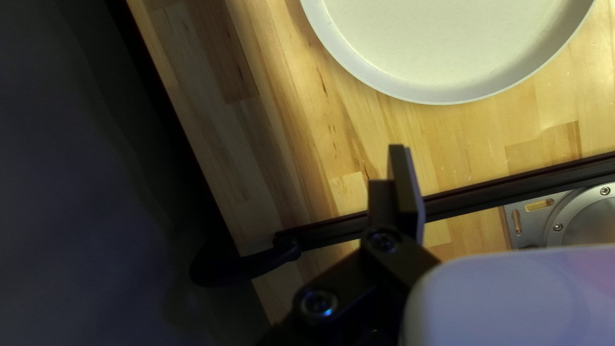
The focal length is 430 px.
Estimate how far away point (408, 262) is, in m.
0.097
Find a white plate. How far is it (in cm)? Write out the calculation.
Position in the image: (443, 15)
Endpoints: (309, 21), (582, 21)
Size in the image = 582 - 309 = 273 px
Real size ≈ 22.5 cm
Distance = focal length * real size / size in the image = 430 * 22.5 / 273 = 35.4 cm
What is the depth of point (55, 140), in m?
0.378
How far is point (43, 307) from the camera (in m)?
0.327
